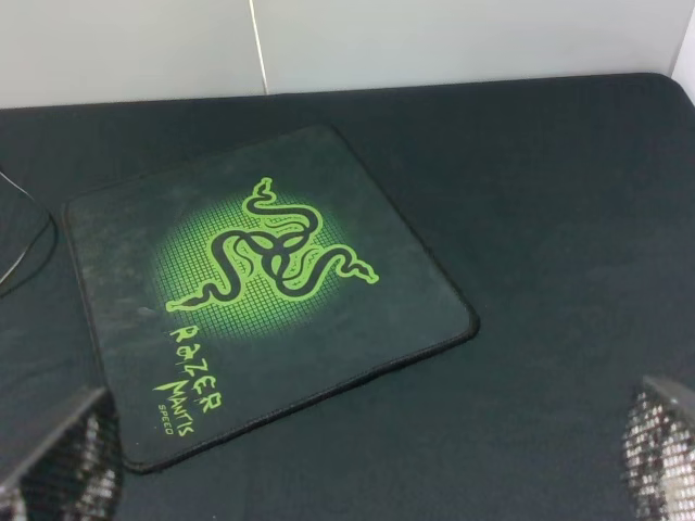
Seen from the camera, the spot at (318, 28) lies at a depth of 0.606 m.
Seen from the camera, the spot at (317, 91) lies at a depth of 0.652 m.
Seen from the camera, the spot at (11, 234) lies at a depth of 0.536 m.
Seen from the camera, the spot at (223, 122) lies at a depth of 0.623 m.
